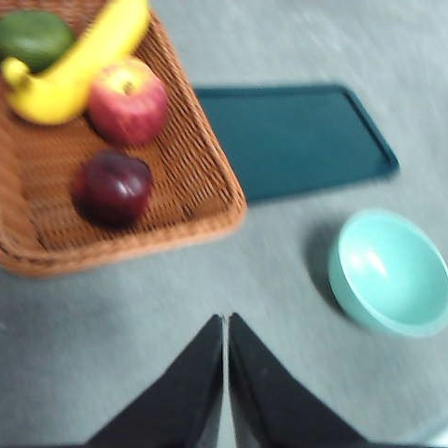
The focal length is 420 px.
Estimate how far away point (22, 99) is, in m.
0.33
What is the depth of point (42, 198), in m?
0.36
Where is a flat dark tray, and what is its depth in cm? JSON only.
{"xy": [294, 138], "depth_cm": 51.2}
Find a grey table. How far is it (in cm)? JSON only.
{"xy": [107, 345], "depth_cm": 32.5}
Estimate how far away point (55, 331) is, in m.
0.32
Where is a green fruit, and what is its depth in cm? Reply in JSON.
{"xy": [26, 38], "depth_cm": 37.1}
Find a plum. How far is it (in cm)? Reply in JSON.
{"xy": [113, 187], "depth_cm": 32.1}
